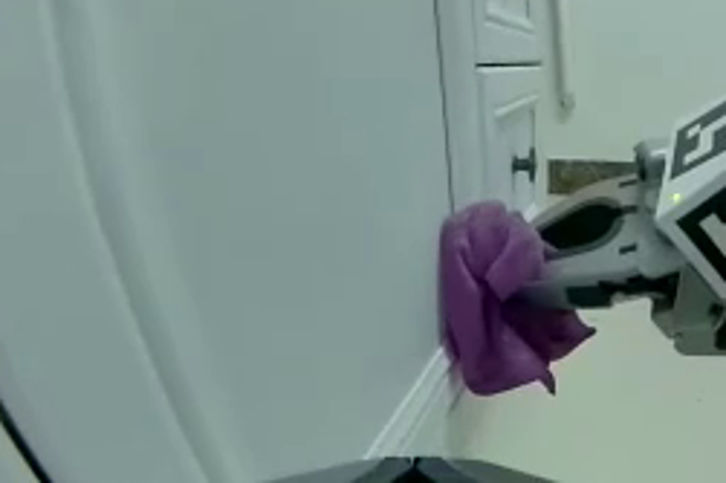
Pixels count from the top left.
From where the picture was taken, the cloth is about 10.7in away.
The real width of the cloth is roughly 2.9in.
